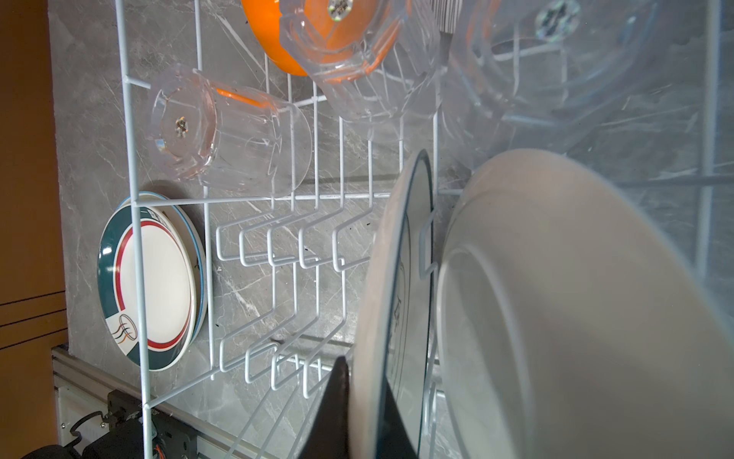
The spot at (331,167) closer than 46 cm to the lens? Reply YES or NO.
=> YES
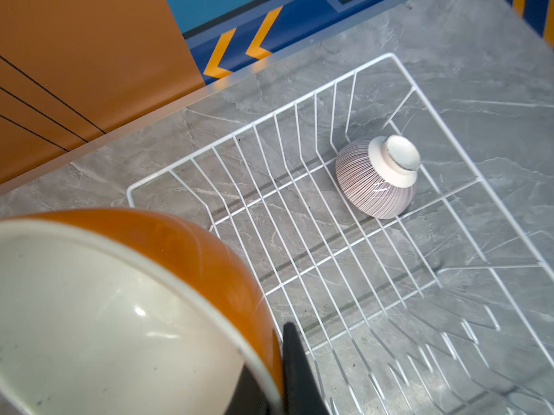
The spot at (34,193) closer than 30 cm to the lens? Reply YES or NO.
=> NO
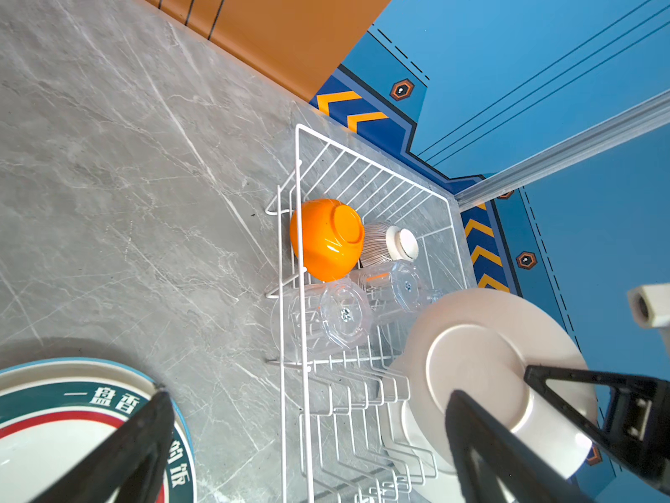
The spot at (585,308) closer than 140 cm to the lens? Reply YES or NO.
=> YES
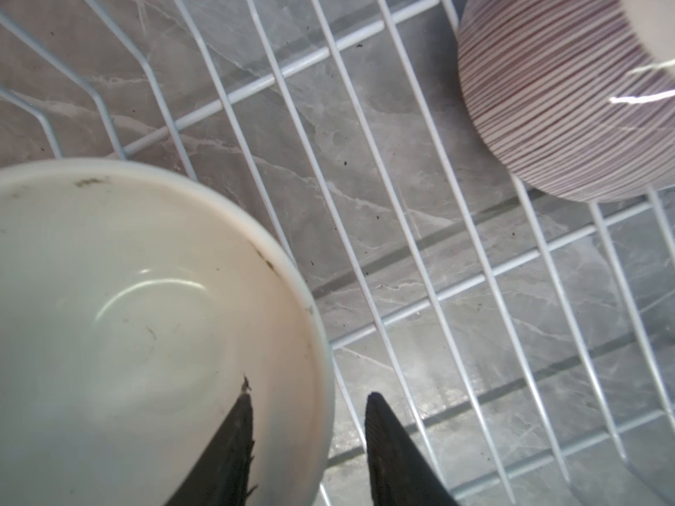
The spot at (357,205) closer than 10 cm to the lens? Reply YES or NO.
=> NO
